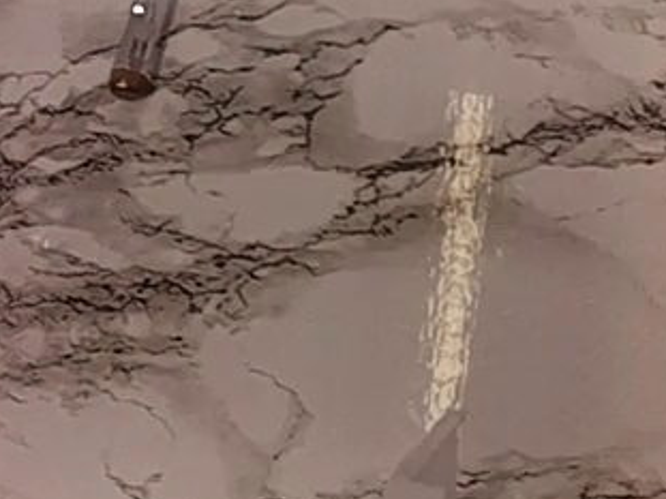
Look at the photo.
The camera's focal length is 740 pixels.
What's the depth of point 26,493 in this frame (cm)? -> about 23.1 centimetres
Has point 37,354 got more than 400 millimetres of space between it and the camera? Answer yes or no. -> no
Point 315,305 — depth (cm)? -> about 22.5 centimetres
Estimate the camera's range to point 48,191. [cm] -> about 25.2 centimetres
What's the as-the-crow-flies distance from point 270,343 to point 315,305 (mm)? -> about 18 millimetres
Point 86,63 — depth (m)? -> about 0.261 metres
